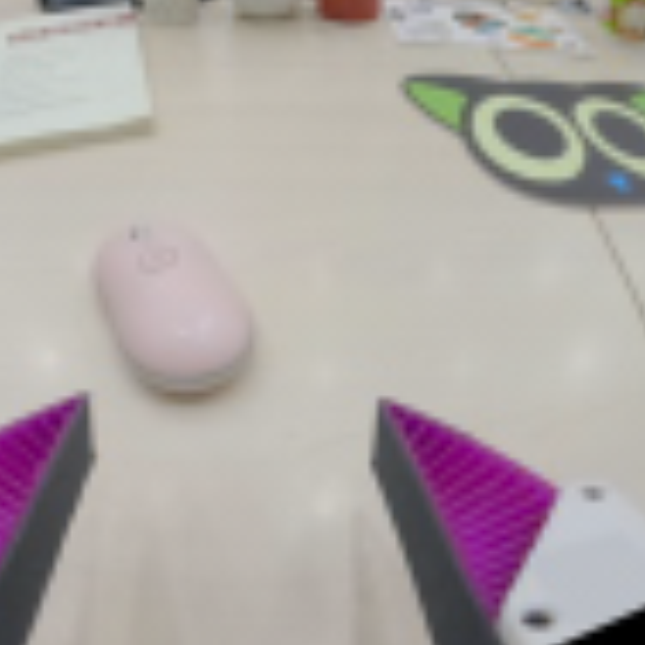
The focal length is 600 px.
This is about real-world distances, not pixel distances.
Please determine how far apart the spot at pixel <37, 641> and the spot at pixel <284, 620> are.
8.8 cm.
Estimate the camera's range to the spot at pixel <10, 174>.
34.8 cm.
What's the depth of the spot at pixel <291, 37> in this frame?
49.8 cm.
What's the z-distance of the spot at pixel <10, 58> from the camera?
44.2 cm.
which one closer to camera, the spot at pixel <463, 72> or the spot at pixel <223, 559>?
The spot at pixel <223, 559>.
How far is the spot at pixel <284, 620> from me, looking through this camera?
19.6 cm.
